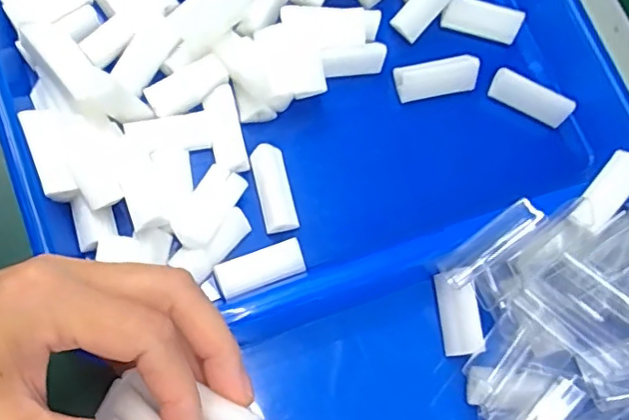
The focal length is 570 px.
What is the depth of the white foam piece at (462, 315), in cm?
30.0
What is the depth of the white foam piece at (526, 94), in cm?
33.1
